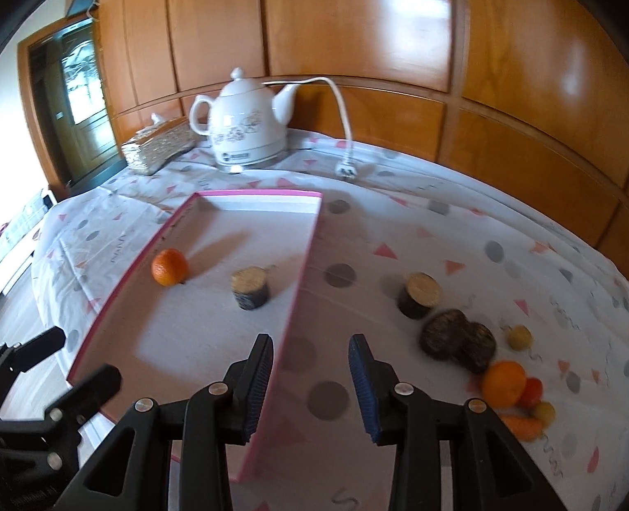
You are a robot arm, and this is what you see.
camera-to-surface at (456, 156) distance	369 millimetres
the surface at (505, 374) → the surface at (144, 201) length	567 millimetres
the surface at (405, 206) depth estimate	311 millimetres
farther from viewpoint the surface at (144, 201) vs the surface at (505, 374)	the surface at (144, 201)
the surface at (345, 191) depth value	334 millimetres
